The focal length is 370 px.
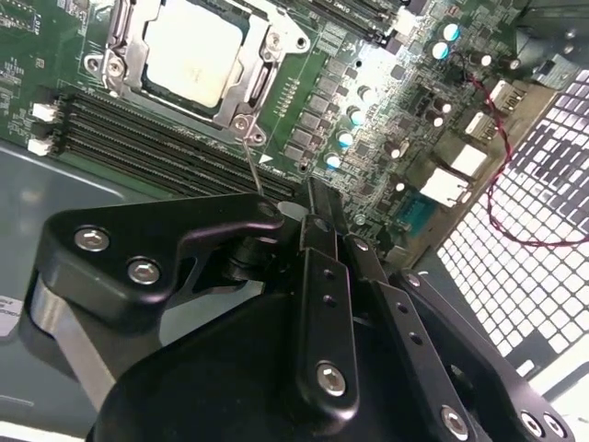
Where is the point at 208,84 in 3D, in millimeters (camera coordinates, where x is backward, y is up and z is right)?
(-192, 71, -45)

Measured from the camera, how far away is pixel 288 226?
11.9 cm

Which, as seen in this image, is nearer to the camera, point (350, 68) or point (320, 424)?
point (320, 424)

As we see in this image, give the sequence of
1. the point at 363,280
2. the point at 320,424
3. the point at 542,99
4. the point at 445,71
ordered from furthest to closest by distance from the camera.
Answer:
the point at 445,71 → the point at 542,99 → the point at 363,280 → the point at 320,424

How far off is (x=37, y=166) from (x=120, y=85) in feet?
0.23

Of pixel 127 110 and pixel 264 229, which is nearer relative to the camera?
pixel 264 229

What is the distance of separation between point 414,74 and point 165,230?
0.564 feet

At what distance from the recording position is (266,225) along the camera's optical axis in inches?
4.15

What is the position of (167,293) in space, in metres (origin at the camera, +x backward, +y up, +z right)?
(-0.069, -0.014, -0.024)

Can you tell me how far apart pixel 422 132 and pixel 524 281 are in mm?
102

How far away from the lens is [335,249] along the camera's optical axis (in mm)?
113

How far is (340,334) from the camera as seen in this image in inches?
2.90

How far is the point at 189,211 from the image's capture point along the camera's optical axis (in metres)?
0.09

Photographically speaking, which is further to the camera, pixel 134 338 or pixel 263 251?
pixel 263 251

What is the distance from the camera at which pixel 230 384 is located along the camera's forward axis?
2.45 inches

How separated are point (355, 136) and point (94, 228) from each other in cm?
16.8

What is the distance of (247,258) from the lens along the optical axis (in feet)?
0.35

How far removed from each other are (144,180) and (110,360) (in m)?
0.18

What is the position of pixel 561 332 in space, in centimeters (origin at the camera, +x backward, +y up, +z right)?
(-13.1, -4.1, 9.8)

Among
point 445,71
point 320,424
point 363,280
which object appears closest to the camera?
point 320,424

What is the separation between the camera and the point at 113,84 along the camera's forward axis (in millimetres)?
196

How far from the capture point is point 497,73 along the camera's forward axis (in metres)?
0.20

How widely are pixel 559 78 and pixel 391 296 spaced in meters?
0.16
